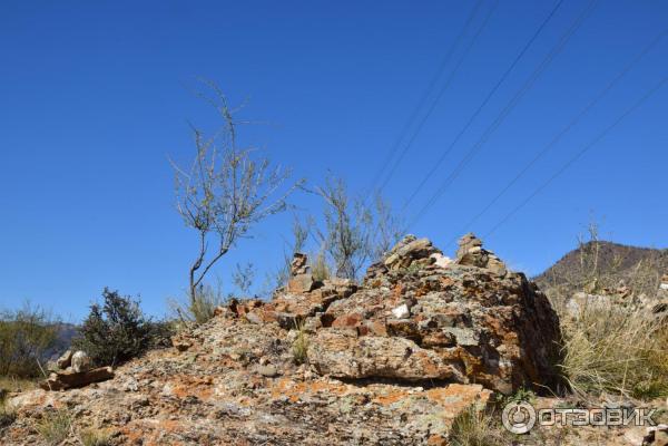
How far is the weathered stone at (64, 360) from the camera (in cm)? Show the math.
Endpoints: (57, 367), (73, 352)
Real size ≈ 31.6 cm
Apparent size = sqrt((73 - 57)^2 + (367 - 352)^2) = 22 px
Focal length ≈ 640 px
Distance from the camera = focal length * real size / apparent size = 640 * 31.6 / 22 = 919.3 cm
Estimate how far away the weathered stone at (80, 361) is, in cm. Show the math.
Endpoints: (79, 350), (79, 372)
Real size ≈ 31.0 cm
Apparent size = 372 - 350 = 22 px
Distance from the camera = focal length * real size / apparent size = 640 * 31.0 / 22 = 901.8 cm
